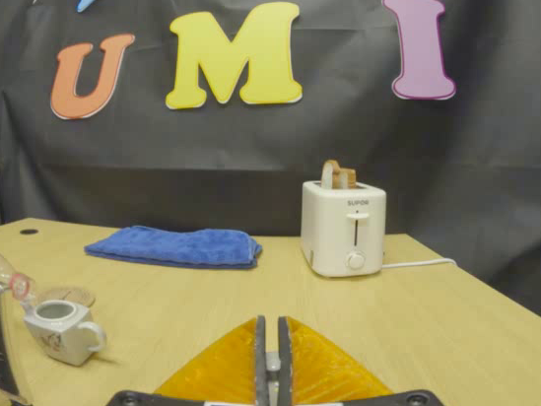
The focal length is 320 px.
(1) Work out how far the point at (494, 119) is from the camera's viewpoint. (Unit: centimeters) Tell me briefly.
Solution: Looks like 55.9 cm.
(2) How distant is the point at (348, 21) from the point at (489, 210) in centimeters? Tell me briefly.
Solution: ~61.2 cm
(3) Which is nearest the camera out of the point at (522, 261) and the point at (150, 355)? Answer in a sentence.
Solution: The point at (150, 355) is closer.
